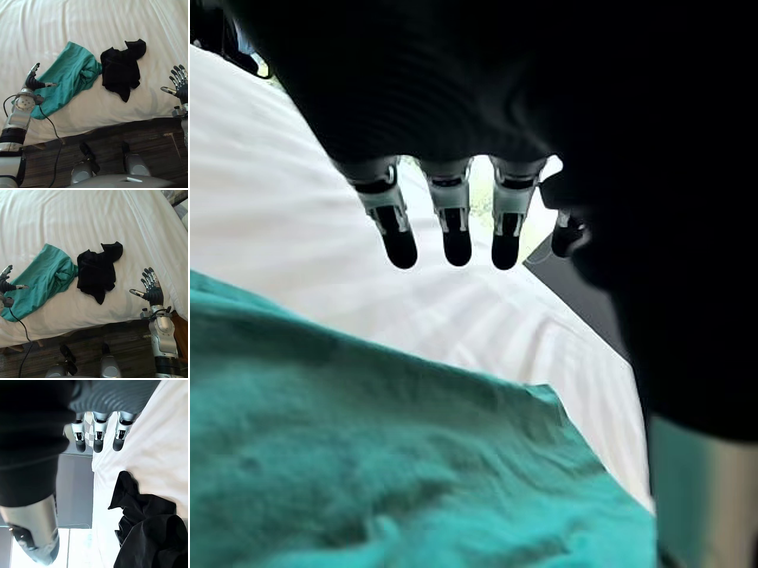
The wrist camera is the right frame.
Is pixel 660,439 nearer to the point the photo was taken from than the teal cloth at 318,450?
A: Yes
B: No
A
dist pixel 660,439 to pixel 270,348?
A: 3.2 cm
B: 9.2 cm
C: 5.4 cm
D: 1.9 cm
B
So how far away from us is pixel 324,531 in this picture?
A: 8.0 cm
B: 3.7 cm
A
